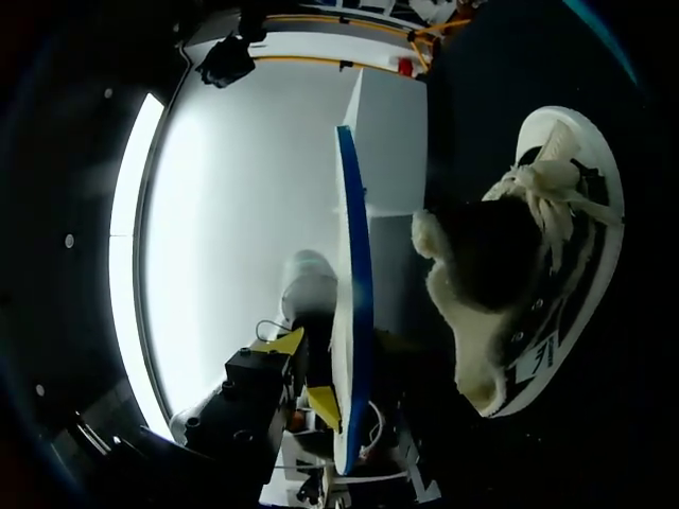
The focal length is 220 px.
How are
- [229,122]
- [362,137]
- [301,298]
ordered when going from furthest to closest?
1. [229,122]
2. [362,137]
3. [301,298]

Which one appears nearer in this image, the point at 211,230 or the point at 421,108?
the point at 421,108

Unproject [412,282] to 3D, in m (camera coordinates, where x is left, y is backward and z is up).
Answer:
(-0.132, -0.401, -0.057)

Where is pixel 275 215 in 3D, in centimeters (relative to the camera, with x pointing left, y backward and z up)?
(46.4, -151.7, 25.6)

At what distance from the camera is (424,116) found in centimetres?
35.9

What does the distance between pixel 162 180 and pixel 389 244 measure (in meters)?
1.94

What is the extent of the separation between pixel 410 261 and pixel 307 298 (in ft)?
0.76

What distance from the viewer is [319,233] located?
156.1 centimetres

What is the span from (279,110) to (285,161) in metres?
0.48

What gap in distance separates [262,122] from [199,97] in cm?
81.7

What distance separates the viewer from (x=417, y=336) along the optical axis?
0.35m

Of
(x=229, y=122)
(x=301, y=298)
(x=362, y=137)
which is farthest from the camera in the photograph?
(x=229, y=122)

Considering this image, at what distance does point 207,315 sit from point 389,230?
158.4 centimetres

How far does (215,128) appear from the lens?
142.6 centimetres

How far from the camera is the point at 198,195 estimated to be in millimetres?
1436

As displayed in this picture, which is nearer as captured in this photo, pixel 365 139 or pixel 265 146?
pixel 365 139

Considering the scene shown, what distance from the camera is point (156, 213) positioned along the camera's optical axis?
1397 mm

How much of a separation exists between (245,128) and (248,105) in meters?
0.24

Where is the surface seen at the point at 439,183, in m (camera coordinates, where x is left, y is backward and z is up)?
(-0.159, -0.327, 0.111)

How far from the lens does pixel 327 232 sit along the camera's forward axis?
1.57 meters

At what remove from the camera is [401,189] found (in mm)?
371

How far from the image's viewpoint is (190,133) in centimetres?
139.8

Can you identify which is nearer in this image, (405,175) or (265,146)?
(405,175)
